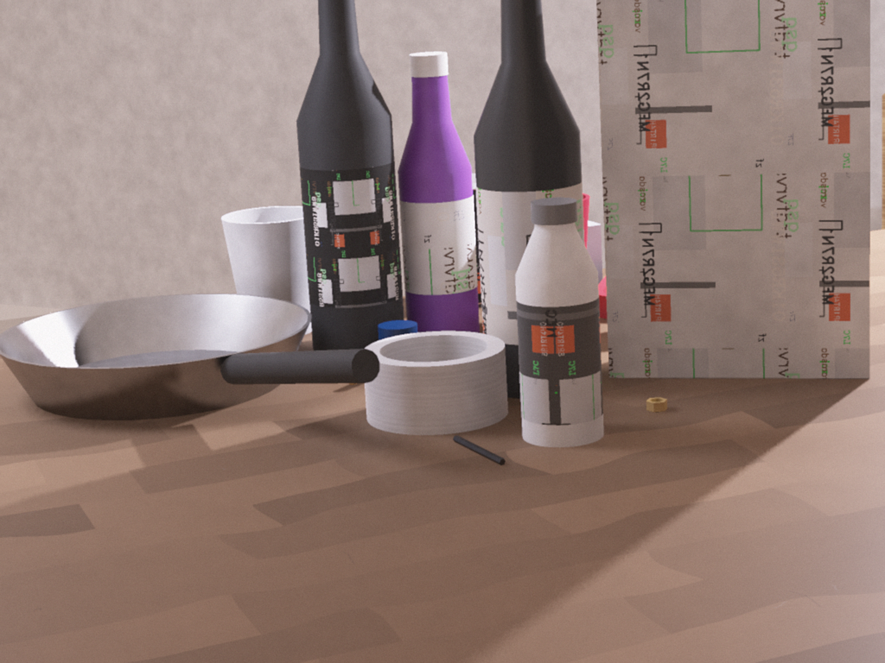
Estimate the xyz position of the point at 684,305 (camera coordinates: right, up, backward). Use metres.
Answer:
(0.176, 0.019, -1.324)

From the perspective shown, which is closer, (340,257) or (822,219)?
(822,219)

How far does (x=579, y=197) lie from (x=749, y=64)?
0.15 m

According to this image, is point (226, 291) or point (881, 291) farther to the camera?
point (226, 291)

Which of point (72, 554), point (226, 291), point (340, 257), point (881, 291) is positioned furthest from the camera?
point (226, 291)

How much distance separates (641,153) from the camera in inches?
51.33

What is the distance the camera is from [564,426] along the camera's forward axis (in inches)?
46.70

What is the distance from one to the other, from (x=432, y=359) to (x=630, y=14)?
0.28 m

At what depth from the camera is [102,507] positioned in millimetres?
1121

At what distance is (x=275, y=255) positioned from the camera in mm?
1501

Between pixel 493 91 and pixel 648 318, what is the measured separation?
202 mm

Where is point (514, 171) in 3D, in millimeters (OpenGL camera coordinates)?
(50, 111, -1269)

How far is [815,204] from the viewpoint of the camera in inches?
50.66

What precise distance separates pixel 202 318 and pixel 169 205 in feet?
13.83

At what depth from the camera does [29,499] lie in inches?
45.04

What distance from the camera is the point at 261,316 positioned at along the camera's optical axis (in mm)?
1472

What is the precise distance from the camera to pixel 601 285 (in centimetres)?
157.1
